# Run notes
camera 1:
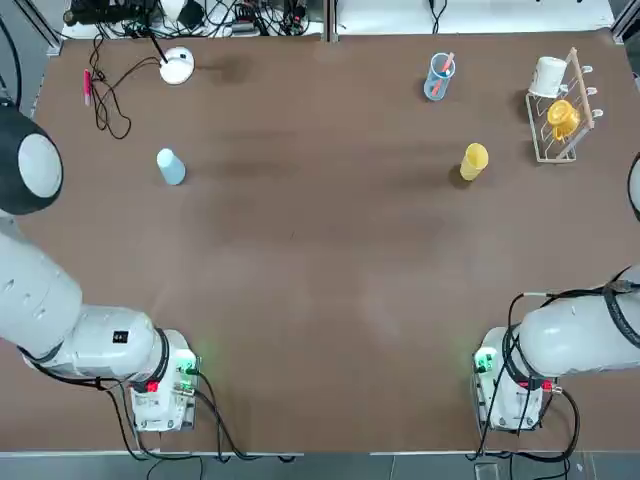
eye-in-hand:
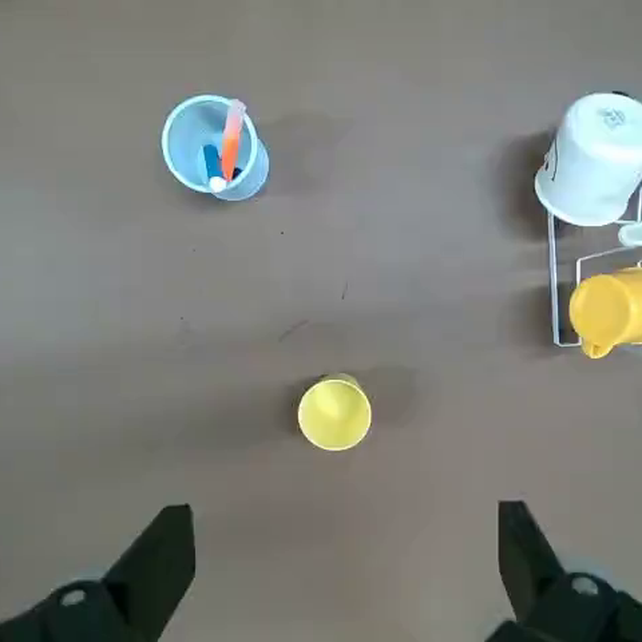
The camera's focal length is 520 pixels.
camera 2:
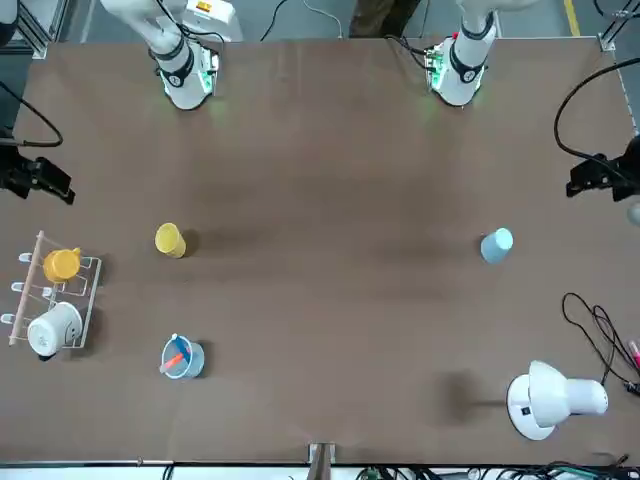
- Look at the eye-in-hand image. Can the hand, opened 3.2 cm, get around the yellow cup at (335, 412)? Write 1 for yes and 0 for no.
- 0
